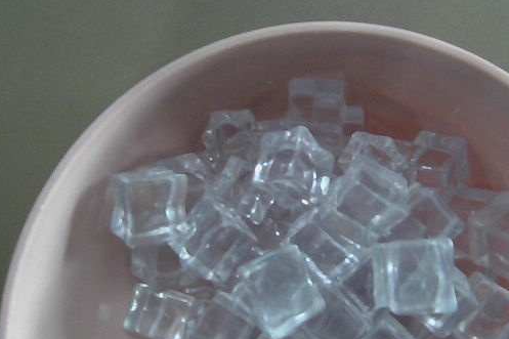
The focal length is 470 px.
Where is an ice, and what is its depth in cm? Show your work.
Position in the image: (412, 269)
Edge pixels: (373, 279), (452, 275)
Apparent size = sqrt((452 - 373)^2 + (279 - 275)^2) = 79 px
True size ≈ 2.5 cm
Distance from the camera = focal length * true size / apparent size = 470 * 2.5 / 79 = 14.9 cm
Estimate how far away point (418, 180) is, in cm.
18.9
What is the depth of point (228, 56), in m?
0.156
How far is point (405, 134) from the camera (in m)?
0.206
